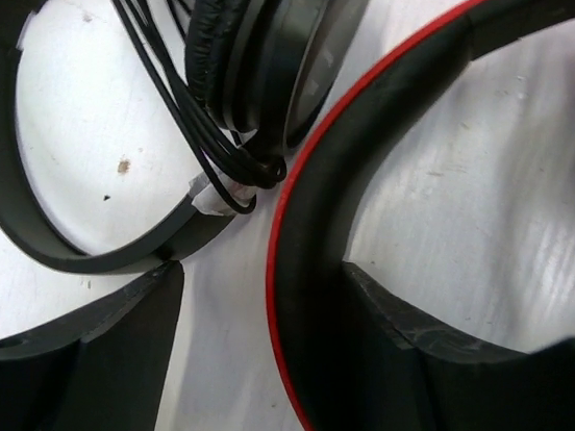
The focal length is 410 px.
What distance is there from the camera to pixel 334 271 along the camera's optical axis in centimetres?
14.1

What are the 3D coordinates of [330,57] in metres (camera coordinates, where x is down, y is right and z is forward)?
(-0.045, 0.012, 0.117)

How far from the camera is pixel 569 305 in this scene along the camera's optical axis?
5.22 inches

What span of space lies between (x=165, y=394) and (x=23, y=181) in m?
0.12

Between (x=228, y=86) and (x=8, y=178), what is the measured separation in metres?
0.14

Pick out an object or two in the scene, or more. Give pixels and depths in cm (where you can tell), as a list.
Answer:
- red-edged black headband [310,231]: 13.0 cm
- bundled black cable [228,169]

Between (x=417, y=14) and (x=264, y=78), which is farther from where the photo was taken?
(x=417, y=14)

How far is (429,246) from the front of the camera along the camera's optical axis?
144 mm

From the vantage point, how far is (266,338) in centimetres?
15.8

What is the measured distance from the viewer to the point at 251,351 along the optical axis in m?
0.16

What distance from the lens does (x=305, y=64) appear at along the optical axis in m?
0.10

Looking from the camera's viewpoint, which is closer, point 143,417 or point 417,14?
point 143,417

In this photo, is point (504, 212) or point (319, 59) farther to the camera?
point (504, 212)

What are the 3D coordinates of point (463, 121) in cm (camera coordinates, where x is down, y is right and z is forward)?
(-3.2, 6.0, 14.3)

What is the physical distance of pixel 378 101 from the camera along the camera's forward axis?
12.2 cm

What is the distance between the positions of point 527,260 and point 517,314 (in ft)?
0.06

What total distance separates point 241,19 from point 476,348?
3.41 inches

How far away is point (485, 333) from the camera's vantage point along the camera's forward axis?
13.8cm
